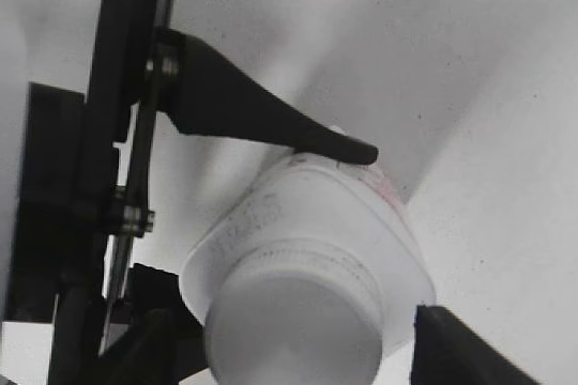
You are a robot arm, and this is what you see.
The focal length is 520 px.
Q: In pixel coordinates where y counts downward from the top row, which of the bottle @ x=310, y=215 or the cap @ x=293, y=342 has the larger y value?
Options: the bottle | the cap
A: the cap
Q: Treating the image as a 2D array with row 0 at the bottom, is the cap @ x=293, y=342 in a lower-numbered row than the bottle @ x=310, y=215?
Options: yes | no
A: yes
